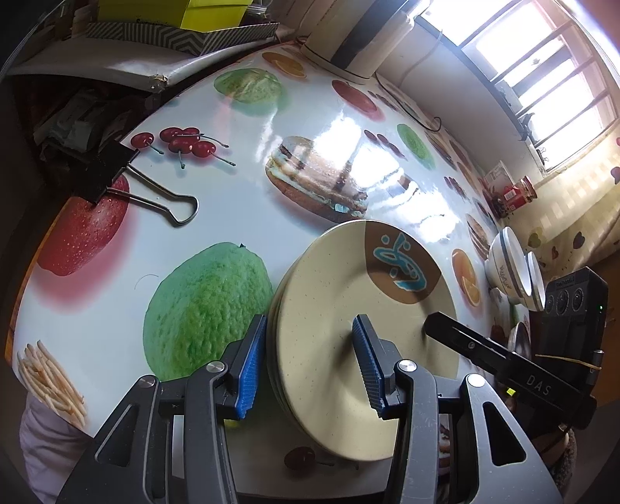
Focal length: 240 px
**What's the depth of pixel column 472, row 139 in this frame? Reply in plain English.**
It's about 536 mm away.

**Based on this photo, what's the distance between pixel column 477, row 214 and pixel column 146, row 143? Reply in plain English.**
approx 501 mm

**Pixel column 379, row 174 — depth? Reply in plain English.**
Roughly 235 mm.

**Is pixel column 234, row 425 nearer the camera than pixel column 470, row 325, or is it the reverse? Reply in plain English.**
Pixel column 234, row 425, by the look of it.

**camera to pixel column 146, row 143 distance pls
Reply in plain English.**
129 mm or so.

